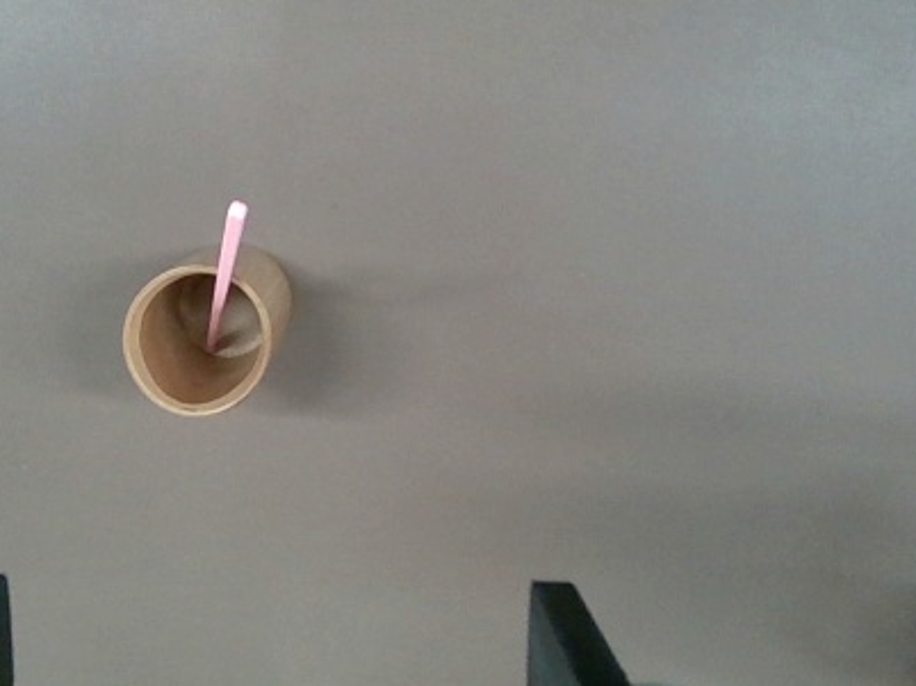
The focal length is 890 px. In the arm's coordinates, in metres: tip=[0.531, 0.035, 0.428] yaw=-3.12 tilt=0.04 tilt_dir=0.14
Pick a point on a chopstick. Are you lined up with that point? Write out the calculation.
Chopstick: at (222, 272)
Where the gripper would land: (341, 290)
Gap right in the image ≈ -0.056 m
Gap up in the image ≈ 0.029 m
Image right, in the arm's axes = (cos(yaw), sin(yaw)) = (cos(-3.12), sin(-3.12)) = (-1.000, -0.022)
Image up, in the arm's axes = (-sin(yaw), cos(yaw)) = (0.022, -1.000)
Move = gap right · image right + gap up · image up = -0.056 · (-1.000, -0.022) + 0.029 · (0.022, -1.000) = (0.057, -0.028) m
New position = tip + move = (0.531, 0.035) + (0.057, -0.028) = (0.588, 0.007) m
Distance to move = √(0.057² + (-0.028)²) = 0.064 m
Lined up (within 0.02 m)? 0.064 ≥ 0.02, so no
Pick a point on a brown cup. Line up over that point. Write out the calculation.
Brown cup: at (194, 333)
Where the gripper would land: (341, 290)
Gap right in the image ≈ -0.096 m
Gap up in the image ≈ -0.025 m
Image right, in the arm's axes = (cos(yaw), sin(yaw)) = (cos(-3.12), sin(-3.12)) = (-1.000, -0.022)
Image up, in the arm's axes = (-sin(yaw), cos(yaw)) = (0.022, -1.000)
Move = gap right · image right + gap up · image up = -0.096 · (-1.000, -0.022) + (-0.025) · (0.022, -1.000) = (0.095, 0.027) m
New position = tip + move = (0.531, 0.035) + (0.095, 0.027) = (0.626, 0.062) m
Distance to move = √(0.095² + 0.027²) = 0.099 m
Lined up already (within 0.02 m)? 0.099 ≥ 0.02, so no
